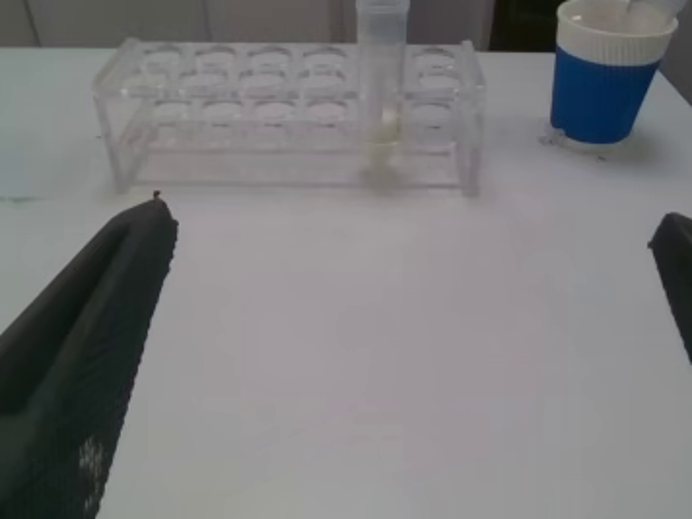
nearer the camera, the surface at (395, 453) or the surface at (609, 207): the surface at (395, 453)
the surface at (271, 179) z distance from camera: 42.1 cm
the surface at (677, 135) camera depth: 47.3 cm
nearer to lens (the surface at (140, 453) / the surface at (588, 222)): the surface at (140, 453)
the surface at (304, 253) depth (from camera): 36.6 cm
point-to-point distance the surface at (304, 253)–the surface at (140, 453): 14.5 cm
